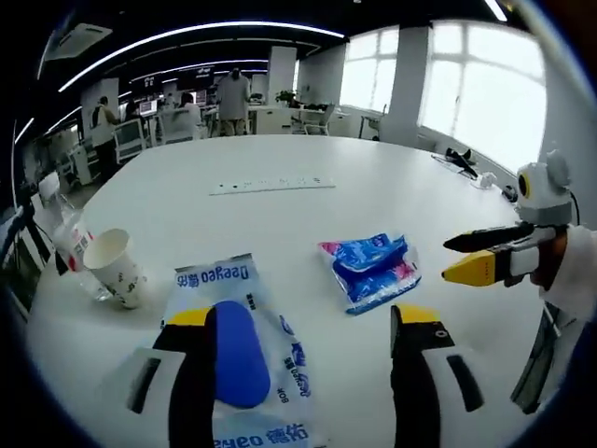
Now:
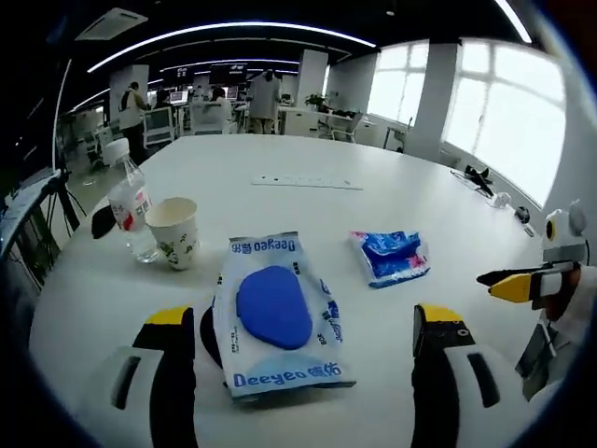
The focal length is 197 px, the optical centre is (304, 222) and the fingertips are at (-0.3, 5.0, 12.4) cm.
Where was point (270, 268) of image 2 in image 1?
[219, 304]
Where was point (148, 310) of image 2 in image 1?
[105, 357]
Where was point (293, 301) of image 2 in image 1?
[247, 346]
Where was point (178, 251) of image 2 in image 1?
[121, 291]
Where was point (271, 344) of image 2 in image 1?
[222, 402]
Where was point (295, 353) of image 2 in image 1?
[250, 412]
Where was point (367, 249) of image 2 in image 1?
[339, 268]
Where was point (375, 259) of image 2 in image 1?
[351, 277]
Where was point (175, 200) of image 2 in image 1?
[112, 232]
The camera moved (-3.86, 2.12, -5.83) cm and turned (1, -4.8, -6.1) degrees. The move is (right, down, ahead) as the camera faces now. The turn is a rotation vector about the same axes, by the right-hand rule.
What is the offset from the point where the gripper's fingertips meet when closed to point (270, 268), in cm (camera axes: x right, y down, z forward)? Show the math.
In image 1: (219, 304)
Lens distortion: too large to triangulate
Depth by eye: about 23.7 cm
Right of the camera: about -4.3 cm
Down from the camera: about 5.6 cm
Offset = (right, down, depth) - fingertips = (-4.3, 5.6, 23.7) - (-0.3, 5.0, 12.4) = (-4.0, 0.6, 11.3) cm
If I closed now, would that point be between the fingertips? no
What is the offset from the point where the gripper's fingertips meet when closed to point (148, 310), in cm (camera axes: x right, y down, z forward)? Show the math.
In image 1: (105, 357)
Lens distortion: too large to triangulate
Depth by eye: about 16.7 cm
Right of the camera: about -19.1 cm
Down from the camera: about 10.7 cm
Offset = (right, down, depth) - fingertips = (-19.1, 10.7, 16.7) - (-0.3, 5.0, 12.4) = (-18.8, 5.7, 4.3) cm
If I closed now, would that point be between the fingertips? no
